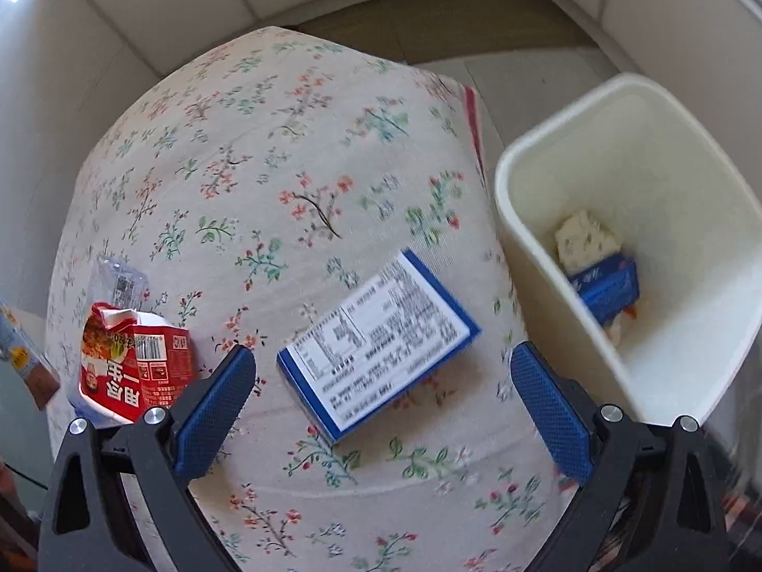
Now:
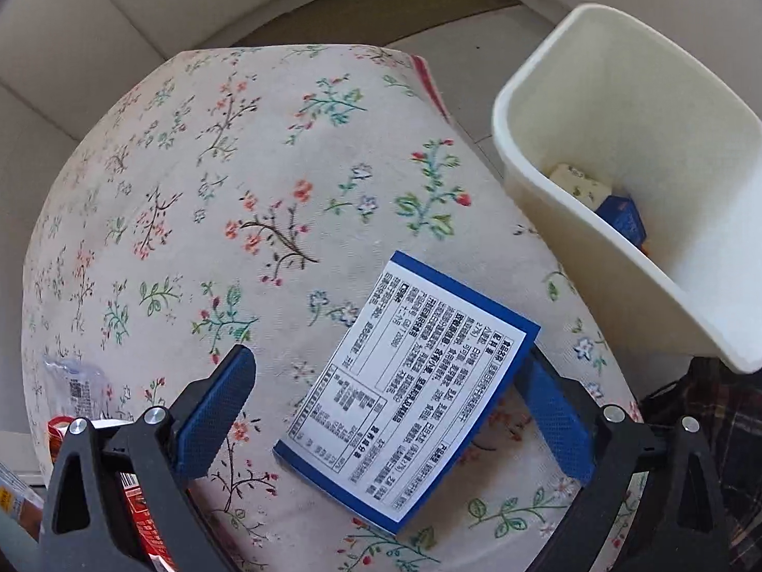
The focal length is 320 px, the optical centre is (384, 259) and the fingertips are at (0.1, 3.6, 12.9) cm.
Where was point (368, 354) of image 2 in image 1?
[365, 307]
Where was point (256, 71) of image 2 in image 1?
[333, 72]
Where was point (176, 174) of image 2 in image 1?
[249, 139]
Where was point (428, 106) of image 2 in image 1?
[457, 141]
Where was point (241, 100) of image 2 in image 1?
[315, 93]
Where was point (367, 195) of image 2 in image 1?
[388, 200]
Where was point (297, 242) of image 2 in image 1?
[331, 220]
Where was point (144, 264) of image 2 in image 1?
[207, 203]
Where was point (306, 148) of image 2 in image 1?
[355, 152]
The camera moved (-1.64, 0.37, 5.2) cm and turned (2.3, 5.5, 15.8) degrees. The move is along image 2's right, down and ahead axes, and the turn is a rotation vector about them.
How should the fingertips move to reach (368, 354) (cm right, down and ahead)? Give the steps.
Match in image 1: (365, 307)
Lens distortion: small
Without the rotation = (365, 307) rotated by (-2.3, -5.5, -15.8) degrees = (350, 328)
Shift in y = 328 − 354 = -26 px
Pixels from centre = 328 − 259 = 69 px
Depth = (focal length × move down − pixels from centre × move ahead) ÷ shift = (320 × 0.37 − 69 × 5.2) ÷ (-26) = (118.4 − 358.8) ÷ (-26) = -240.4 ÷ (-26) = 9.2 cm
Right of the camera = (x − centre x) × depth ÷ focal length = (368 − 384) × 9.2 ÷ 320 = -0.5 cm
Down from the camera = (y − centre y) × depth ÷ focal length = (354 − 259) × 9.2 ÷ 320 = 2.7 cm
From the fingertips = (right, down, depth) − fingertips = (-0.5, 2.7, 9.2) − (0.1, 3.6, 12.9) = (-0.6, -0.9, -3.7) cm
Between the fingers? maybe
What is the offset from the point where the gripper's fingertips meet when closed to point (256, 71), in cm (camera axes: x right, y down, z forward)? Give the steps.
Match in image 1: (333, 72)
Lens distortion: too large to triangulate
Depth by eye ≈ 19.0 cm
Right of the camera ≈ -9.3 cm
Down from the camera ≈ -13.7 cm
From the fingertips = (right, down, depth) − fingertips = (-9.3, -13.7, 19.0) − (0.1, 3.6, 12.9) = (-9.4, -17.3, 6.1) cm
Between the fingers? no
